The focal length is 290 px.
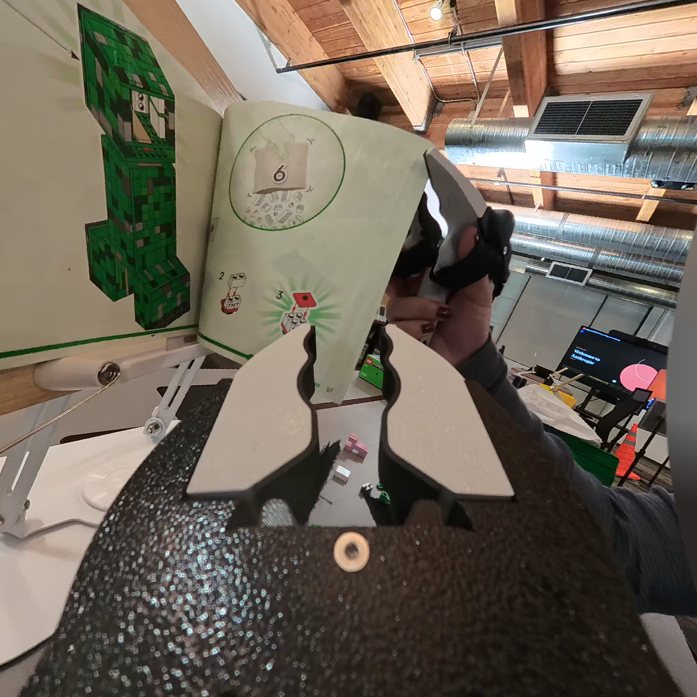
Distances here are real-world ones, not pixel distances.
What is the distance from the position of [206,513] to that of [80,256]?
0.496ft

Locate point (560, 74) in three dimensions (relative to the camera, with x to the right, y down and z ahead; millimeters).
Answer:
(1963, -2538, 2710)

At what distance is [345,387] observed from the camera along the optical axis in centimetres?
18.6

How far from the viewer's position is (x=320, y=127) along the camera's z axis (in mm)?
191

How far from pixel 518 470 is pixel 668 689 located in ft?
0.109

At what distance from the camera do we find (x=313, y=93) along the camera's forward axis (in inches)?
149.82

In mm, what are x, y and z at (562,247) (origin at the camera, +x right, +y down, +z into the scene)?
(3584, -1684, 4889)

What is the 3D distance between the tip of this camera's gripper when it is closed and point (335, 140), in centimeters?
13.1

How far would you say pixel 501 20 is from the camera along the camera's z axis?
2091 mm

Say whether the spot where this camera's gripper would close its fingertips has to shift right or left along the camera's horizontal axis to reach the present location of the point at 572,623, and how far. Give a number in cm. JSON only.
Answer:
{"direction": "right", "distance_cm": 3.2}

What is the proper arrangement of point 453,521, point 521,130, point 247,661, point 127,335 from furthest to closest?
point 521,130 → point 127,335 → point 453,521 → point 247,661

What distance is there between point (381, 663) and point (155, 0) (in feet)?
0.986

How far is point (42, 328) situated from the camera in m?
0.128

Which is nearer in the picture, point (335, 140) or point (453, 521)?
point (453, 521)

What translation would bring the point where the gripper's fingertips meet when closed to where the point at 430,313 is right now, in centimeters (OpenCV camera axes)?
(6.5, -1.9, 9.1)

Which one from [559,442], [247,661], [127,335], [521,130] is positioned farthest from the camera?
[521,130]

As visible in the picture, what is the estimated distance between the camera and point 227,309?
214 millimetres

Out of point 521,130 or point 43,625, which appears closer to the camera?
point 43,625

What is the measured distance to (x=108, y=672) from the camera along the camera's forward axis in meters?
0.038

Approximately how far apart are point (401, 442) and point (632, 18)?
3.744 meters

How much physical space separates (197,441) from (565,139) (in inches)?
125.80

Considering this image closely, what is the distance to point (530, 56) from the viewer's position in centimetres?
237.5

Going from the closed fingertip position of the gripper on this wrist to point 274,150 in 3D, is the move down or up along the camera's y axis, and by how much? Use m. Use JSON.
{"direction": "up", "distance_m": 0.128}

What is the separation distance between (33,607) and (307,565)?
254 mm

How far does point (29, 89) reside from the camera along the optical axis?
0.115m

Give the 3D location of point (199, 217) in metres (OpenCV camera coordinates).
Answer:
(-0.113, -0.100, 0.222)

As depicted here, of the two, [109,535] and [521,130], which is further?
[521,130]
